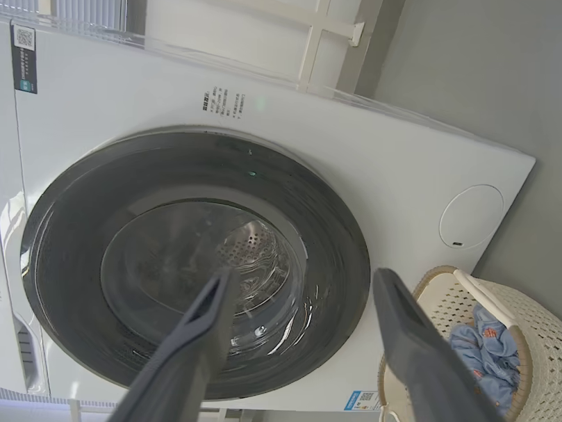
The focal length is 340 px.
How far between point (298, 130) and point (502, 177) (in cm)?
30.9

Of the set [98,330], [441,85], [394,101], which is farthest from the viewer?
[394,101]

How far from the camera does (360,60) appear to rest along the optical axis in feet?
3.52

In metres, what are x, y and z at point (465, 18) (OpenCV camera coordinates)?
(0.399, -0.417, 0.727)

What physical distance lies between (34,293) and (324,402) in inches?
20.70

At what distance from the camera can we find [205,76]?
0.38 metres

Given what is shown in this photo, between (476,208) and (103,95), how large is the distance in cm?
51.1

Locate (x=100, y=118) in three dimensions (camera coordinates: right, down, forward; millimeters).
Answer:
(-199, -102, 386)

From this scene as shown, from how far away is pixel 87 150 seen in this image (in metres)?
0.40

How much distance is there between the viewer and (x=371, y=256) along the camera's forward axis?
1.678ft

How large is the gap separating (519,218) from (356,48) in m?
0.81

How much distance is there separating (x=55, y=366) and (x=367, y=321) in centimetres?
49.9

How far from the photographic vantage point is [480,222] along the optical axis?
0.51m

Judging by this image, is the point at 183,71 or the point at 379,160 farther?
the point at 379,160

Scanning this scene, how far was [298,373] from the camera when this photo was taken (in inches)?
22.05

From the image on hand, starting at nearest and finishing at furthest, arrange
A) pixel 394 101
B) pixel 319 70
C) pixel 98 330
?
pixel 98 330 → pixel 394 101 → pixel 319 70

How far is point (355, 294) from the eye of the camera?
0.49 m

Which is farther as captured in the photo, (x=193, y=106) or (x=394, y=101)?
(x=394, y=101)

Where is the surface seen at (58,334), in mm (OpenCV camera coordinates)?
(-311, 171, 476)

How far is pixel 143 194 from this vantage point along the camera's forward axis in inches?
15.80

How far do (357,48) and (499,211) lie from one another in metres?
0.80

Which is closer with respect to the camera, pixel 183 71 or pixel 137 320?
pixel 183 71

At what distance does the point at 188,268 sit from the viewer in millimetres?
539
